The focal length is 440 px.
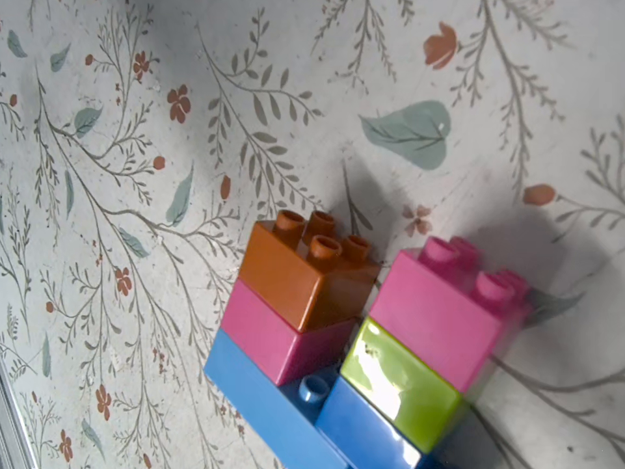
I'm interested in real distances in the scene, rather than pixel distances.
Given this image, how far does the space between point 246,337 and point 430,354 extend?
66 millimetres

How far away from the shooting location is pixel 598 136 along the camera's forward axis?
0.348ft

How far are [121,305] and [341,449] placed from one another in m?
0.17

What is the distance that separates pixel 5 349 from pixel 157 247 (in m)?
0.21

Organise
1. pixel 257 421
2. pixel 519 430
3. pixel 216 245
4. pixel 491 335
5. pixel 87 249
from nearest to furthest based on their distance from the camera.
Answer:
pixel 491 335
pixel 519 430
pixel 257 421
pixel 216 245
pixel 87 249

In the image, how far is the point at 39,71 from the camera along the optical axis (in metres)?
0.31

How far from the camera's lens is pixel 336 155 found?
0.526 ft

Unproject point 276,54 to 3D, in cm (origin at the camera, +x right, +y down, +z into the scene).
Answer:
(-1.2, -6.4, 17.9)

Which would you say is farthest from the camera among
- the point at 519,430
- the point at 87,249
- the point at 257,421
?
the point at 87,249

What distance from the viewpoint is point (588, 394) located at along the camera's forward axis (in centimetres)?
10.6

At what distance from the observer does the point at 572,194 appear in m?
0.11

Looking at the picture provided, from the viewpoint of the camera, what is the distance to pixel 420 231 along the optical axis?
0.14m

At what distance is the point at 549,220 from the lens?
0.11 meters

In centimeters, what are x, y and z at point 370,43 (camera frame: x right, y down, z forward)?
(2.1, -5.9, 15.1)

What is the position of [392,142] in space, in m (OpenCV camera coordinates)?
(0.027, -0.028, 0.146)

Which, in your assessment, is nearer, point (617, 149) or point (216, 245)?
point (617, 149)

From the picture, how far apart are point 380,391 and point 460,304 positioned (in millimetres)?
33

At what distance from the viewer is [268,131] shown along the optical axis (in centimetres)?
18.2

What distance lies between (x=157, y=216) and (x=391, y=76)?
0.14 metres

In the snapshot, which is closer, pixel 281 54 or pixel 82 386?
pixel 281 54

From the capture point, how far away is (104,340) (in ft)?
0.88

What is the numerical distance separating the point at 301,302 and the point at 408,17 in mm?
90

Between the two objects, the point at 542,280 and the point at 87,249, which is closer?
the point at 542,280
